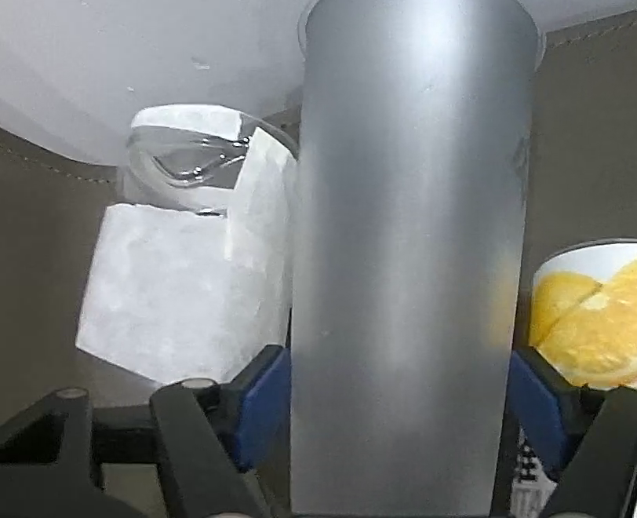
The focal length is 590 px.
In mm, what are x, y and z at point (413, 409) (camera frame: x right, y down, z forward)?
(21, 34, 129)

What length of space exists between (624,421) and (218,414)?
0.073 meters

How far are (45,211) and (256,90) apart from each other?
0.395 ft

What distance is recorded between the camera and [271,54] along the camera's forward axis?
26.3cm

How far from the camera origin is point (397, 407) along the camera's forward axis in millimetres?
129

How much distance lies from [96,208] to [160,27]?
0.081 meters

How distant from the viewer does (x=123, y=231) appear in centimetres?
16.6

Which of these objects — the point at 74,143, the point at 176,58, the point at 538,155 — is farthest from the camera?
the point at 74,143

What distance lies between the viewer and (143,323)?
0.154 meters

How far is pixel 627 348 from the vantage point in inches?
5.31

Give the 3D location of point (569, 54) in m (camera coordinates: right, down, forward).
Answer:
(0.113, -0.094, 0.241)

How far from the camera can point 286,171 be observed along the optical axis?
17.3cm

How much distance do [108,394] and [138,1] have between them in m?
0.154

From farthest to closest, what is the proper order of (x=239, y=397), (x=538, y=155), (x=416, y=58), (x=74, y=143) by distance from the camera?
(x=74, y=143), (x=538, y=155), (x=416, y=58), (x=239, y=397)

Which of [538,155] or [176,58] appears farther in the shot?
[176,58]

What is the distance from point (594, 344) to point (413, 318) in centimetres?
5.0

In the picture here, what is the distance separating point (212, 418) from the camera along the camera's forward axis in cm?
10.9

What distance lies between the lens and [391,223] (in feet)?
0.463

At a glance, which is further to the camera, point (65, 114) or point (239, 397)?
point (65, 114)

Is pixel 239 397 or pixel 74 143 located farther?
pixel 74 143

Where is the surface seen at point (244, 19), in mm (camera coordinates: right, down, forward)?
(-34, -103, 241)

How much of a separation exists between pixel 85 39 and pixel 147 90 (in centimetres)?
4.3

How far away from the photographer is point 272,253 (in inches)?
6.55
